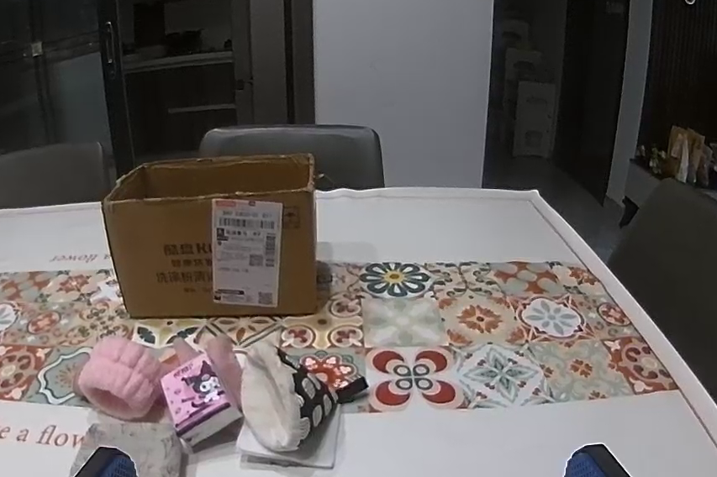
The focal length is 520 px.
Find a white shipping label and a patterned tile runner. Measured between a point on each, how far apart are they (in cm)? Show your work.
White shipping label: at (246, 229), depth ≈ 53.0 cm
Patterned tile runner: at (456, 335), depth ≈ 55.7 cm
Offset across the image ≈ 25.0 cm
Depth offset = 55.7 - 53.0 = 2.7 cm
Straight-line distance = √(offset across the image² + depth offset²) = √(25.0² + 2.7²) = 25.1 cm
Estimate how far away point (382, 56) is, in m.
1.55
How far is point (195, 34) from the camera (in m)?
3.42
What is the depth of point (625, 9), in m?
2.30
